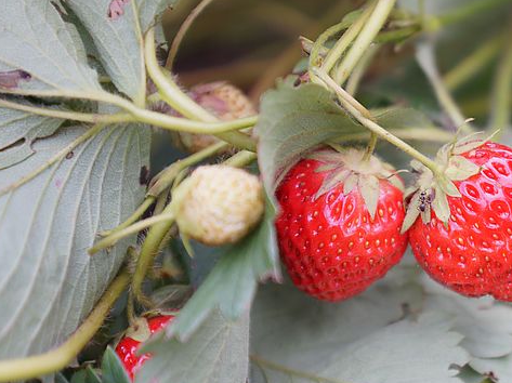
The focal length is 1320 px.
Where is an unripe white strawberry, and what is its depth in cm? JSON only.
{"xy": [218, 205], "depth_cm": 22.0}
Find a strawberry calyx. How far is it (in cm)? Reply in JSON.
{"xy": [442, 180], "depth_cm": 23.6}
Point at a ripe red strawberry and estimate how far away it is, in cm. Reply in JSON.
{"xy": [486, 222], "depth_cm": 23.5}
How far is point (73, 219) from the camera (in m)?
0.24
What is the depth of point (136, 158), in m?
0.25
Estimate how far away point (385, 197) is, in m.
0.24
